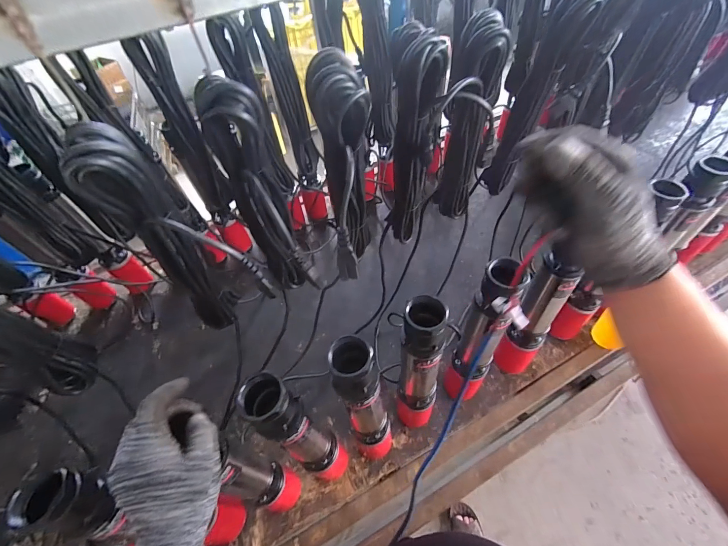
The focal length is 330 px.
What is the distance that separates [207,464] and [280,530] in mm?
473

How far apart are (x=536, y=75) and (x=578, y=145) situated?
327 millimetres

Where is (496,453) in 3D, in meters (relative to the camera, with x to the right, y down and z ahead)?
(0.280, 0.380, 0.687)

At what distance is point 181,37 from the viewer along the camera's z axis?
81.0 centimetres

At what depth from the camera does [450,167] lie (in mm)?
574

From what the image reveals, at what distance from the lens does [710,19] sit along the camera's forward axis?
1.762 feet

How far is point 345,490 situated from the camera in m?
0.679

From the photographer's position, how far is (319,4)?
0.589 metres

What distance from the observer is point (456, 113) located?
48.8 centimetres

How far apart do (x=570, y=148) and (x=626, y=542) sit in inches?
63.34

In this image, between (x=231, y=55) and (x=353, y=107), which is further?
(x=231, y=55)

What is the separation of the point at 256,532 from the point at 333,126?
748 mm

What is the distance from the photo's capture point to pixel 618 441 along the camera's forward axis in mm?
1262

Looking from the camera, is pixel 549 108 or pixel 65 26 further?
pixel 549 108

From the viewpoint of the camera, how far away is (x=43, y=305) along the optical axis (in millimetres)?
906

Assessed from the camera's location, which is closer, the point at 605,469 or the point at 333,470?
the point at 333,470

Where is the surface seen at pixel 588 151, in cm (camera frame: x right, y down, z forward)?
(17.2, -9.3, 24.8)

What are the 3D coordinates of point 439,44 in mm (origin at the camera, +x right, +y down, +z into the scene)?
(84, -255, 362)

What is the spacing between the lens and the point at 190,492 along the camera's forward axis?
0.302 meters

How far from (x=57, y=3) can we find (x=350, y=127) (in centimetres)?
26.4

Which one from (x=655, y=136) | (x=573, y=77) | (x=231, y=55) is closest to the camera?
(x=573, y=77)

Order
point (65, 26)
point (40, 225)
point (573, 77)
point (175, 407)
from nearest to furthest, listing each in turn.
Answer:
point (65, 26), point (175, 407), point (573, 77), point (40, 225)

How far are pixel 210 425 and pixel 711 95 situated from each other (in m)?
1.289
